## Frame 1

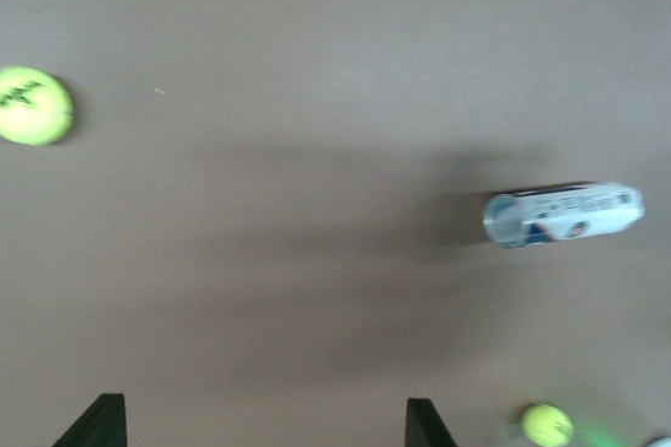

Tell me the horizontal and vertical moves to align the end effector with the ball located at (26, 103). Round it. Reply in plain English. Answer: 9 inches to the left and 6 inches up to line up with the ball located at (26, 103).
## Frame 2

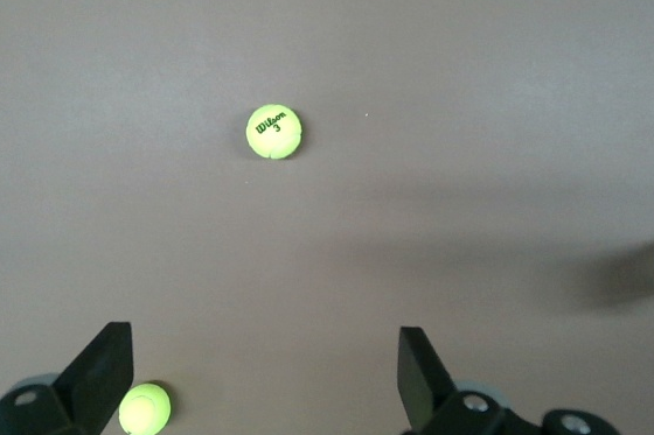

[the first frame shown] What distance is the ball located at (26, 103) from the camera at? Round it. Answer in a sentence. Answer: It's about 16 inches away.
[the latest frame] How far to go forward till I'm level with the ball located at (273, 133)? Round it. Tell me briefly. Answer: 15 inches forward.
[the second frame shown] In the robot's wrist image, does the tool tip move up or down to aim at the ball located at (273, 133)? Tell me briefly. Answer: Direction: up.
